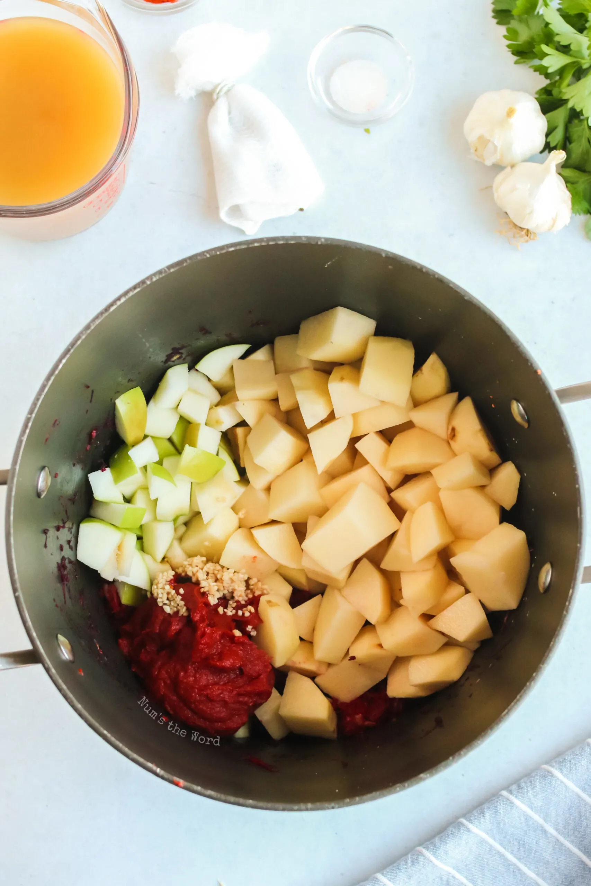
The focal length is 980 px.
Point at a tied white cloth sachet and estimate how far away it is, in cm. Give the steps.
Position in the image: (245, 128)
Opposite edges: (203, 26), (279, 215)
Apparent span = √((279 − 203)² + (215 − 26)²) = 204 px
Actual span ≈ 12.8 cm
Depth = focal length × actual span / apparent span = 980 × 12.8 / 204 = 61.5 cm
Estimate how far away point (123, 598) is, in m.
0.59
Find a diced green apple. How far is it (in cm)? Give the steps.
Position in the image: (131, 415)
Opposite edges: (130, 445), (132, 388)
Apparent span = √((132 − 130)² + (445 − 388)²) = 57 px
Actual span ≈ 3.5 cm
Depth = focal length × actual span / apparent span = 980 × 3.5 / 57 = 60.2 cm
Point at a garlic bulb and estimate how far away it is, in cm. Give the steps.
Position in the image: (505, 127)
Opposite edges: (465, 135), (545, 119)
Apparent span = √((545 − 465)² + (135 − 119)²) = 82 px
Actual span ≈ 5.0 cm
Depth = focal length × actual span / apparent span = 980 × 5.0 / 82 = 59.8 cm
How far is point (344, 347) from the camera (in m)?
0.58
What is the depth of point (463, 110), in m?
0.63
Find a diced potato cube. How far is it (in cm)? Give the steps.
Position in the image: (350, 528)
Opposite edges: (314, 559), (383, 500)
Apparent span = √((383 − 314)² + (559 − 500)²) = 91 px
Actual span ≈ 5.3 cm
Depth = focal length × actual span / apparent span = 980 × 5.3 / 91 = 57.1 cm
